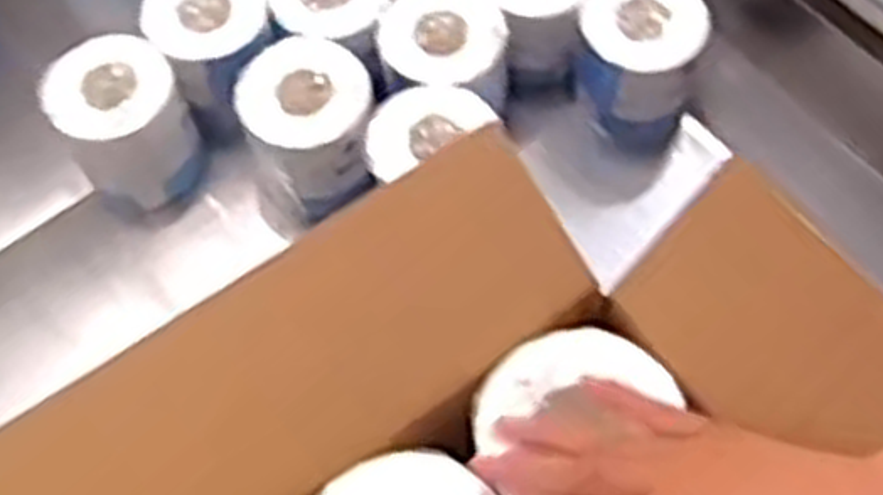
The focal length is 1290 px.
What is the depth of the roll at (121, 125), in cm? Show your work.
Endpoints: (74, 46), (179, 205)
True size ~ 15.2 cm
Size in pixels = sqrt((179 - 74)**2 + (205 - 46)**2) = 191 px
Distance = focal length * true size / size in pixels = 1290 * 15.2 / 191 = 102.7 cm
